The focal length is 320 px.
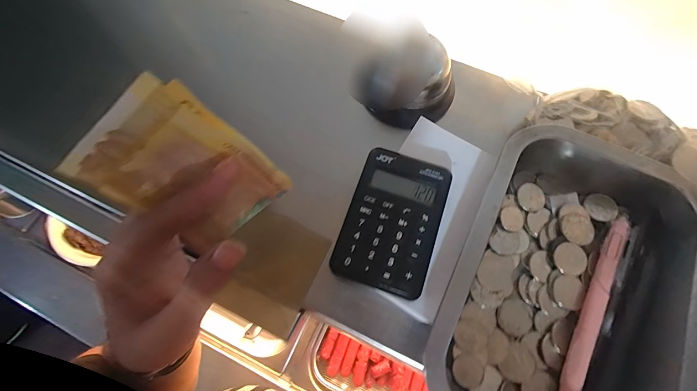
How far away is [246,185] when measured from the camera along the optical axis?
0.166 meters

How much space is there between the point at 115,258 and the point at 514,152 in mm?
247

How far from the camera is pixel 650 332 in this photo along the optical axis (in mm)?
199

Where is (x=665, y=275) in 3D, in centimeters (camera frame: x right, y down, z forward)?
(20.6, 5.2, 20.7)

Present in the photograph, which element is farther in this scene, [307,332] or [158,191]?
[307,332]

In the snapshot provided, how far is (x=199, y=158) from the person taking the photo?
0.511 ft

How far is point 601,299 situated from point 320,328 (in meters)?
0.554

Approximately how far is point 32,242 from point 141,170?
0.911m

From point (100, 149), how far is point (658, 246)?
0.336 metres

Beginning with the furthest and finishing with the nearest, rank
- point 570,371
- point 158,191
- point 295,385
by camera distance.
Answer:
point 295,385 > point 570,371 > point 158,191

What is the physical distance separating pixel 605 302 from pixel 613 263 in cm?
2.7

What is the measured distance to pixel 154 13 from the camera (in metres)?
0.220

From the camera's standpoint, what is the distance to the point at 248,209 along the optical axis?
0.583ft

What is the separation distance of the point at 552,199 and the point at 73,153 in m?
0.295

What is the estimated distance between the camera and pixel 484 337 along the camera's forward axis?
0.693 feet

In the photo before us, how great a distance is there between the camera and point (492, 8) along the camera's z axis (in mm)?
436

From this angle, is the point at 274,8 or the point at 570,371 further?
the point at 274,8

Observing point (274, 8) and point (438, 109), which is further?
point (274, 8)

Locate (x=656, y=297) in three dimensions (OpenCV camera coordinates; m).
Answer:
(0.199, 0.066, 0.205)

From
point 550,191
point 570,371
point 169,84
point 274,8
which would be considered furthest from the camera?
point 274,8

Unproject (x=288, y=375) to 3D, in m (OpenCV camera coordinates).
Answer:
(-0.121, 0.365, 0.644)

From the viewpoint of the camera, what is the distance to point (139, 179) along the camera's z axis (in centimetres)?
15.7

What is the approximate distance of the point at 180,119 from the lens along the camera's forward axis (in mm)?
137
